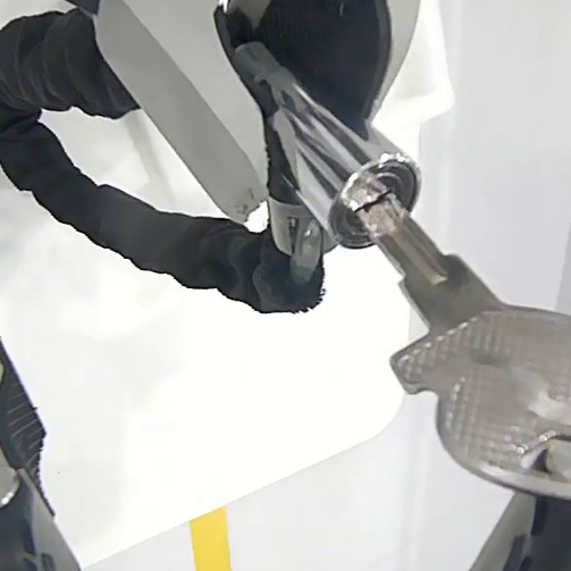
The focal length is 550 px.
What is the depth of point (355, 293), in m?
0.531
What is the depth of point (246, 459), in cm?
51.8
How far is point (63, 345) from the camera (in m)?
0.386
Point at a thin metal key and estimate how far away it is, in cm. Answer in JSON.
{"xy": [540, 408], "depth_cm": 7.8}
